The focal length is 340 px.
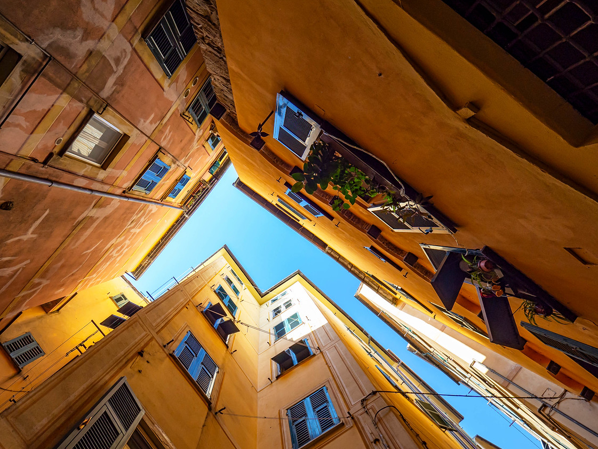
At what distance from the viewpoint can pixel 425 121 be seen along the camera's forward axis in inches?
157

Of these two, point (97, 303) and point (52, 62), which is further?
point (97, 303)

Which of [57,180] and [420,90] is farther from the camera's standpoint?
[57,180]

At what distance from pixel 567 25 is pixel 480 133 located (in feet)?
3.07

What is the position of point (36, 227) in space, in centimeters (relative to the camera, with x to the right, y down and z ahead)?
(-511, 7, 625)

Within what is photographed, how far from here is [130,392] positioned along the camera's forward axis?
5.17 meters

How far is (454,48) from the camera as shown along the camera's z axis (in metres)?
2.98

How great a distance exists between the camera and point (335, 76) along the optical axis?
4.40m

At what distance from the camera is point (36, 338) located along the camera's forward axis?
9.92m

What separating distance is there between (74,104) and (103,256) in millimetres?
6466

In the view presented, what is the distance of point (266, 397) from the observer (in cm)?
1094

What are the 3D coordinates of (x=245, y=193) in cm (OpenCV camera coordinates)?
(-307, -168, 1899)

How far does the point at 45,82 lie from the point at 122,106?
1683 millimetres

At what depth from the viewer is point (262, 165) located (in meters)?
9.73

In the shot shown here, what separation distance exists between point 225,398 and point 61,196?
6338 millimetres

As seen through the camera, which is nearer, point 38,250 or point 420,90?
point 420,90

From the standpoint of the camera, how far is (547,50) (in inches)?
114

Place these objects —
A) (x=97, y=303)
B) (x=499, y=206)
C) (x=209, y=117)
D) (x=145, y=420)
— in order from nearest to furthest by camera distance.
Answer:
(x=499, y=206), (x=145, y=420), (x=209, y=117), (x=97, y=303)

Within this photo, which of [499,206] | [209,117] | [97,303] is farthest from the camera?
[97,303]

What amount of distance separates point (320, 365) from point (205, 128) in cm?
848

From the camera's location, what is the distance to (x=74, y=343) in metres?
11.5

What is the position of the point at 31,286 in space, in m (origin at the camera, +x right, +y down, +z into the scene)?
(-6.35, 1.49, 7.52)

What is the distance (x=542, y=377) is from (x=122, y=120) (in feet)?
45.1
